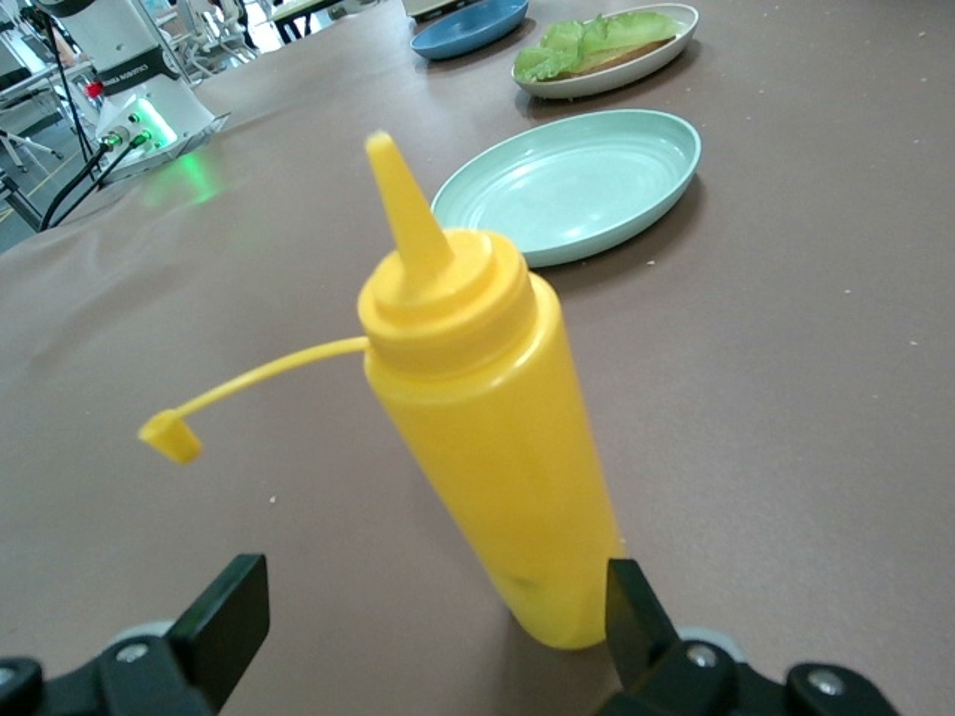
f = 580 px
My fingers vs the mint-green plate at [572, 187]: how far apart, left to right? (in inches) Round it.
3 inches to the right, approximately.
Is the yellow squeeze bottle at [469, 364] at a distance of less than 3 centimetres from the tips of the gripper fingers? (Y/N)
N
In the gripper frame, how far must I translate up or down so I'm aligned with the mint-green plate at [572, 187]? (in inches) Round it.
You'd move 6 inches up.
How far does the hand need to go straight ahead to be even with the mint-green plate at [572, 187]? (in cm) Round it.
Something like 29 centimetres.
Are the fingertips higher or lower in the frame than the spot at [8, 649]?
The fingertips are higher in the frame.
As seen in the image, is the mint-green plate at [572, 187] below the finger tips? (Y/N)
N.
